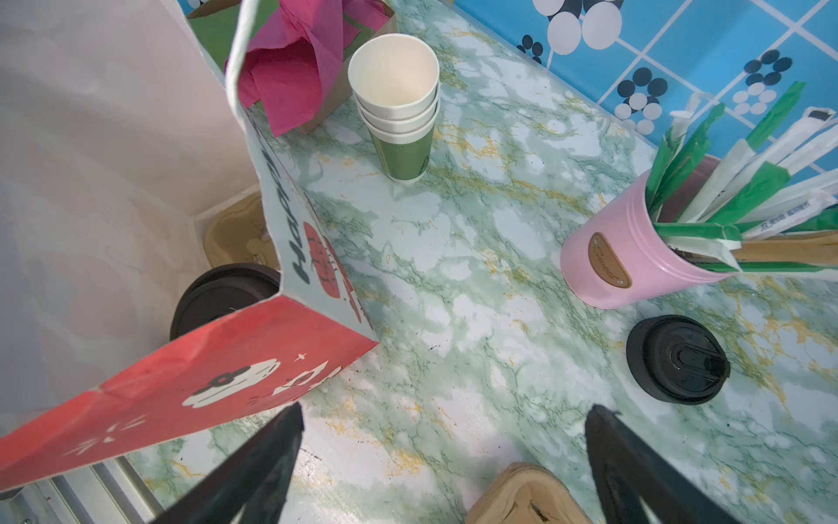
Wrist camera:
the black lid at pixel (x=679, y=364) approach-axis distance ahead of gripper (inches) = 6.8
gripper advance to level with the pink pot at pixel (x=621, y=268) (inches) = 7.2
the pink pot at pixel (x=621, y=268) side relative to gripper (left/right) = right
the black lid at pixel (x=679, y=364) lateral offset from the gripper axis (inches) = 10.2 right
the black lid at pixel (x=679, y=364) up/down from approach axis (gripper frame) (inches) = 5.9 down
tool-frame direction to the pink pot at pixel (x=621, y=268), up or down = down
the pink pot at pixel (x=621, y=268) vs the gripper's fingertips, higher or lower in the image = higher
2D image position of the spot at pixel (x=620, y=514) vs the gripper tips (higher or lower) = lower
